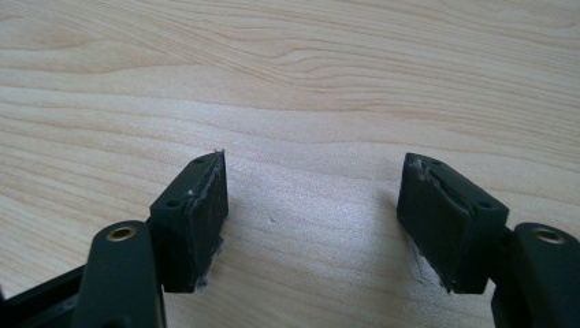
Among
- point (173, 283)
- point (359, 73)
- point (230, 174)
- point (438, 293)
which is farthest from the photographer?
point (359, 73)

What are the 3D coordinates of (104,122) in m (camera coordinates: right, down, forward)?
(-0.077, -0.017, 0.123)

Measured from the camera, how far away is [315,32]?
0.15m

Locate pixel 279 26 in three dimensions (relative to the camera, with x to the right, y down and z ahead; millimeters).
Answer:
(-5, -71, 153)

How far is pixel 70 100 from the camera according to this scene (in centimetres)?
12.8

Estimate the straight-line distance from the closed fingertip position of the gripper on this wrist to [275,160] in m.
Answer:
0.02

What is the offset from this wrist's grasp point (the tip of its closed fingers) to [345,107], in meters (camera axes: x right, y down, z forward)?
(0.015, -0.031, 0.014)

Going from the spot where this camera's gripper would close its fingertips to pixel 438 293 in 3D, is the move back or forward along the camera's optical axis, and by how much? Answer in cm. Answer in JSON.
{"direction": "back", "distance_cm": 2.2}

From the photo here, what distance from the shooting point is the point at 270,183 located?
10.9 centimetres

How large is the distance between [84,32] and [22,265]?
4.56 inches

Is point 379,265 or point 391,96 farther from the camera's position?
point 391,96

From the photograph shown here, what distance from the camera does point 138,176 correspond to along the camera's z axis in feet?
0.36

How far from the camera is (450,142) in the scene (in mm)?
118

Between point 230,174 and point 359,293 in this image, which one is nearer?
point 359,293

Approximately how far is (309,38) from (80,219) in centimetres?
12.5

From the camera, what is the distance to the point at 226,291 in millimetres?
91

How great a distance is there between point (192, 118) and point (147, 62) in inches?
1.69

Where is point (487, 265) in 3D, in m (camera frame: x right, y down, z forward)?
(0.043, 0.022, 0.064)

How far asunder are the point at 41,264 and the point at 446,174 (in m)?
0.12

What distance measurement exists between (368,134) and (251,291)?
2.87 inches

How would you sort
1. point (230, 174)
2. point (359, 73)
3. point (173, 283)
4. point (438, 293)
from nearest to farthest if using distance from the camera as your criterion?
point (173, 283), point (438, 293), point (230, 174), point (359, 73)

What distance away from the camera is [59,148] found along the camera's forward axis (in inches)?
4.58

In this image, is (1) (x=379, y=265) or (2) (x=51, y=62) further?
(2) (x=51, y=62)

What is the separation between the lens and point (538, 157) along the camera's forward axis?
0.11 m

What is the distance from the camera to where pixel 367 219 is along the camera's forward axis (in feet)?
0.34

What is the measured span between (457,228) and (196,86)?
11.4cm

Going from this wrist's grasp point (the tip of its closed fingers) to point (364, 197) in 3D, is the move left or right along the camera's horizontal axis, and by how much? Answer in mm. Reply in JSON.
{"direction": "right", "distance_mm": 18}
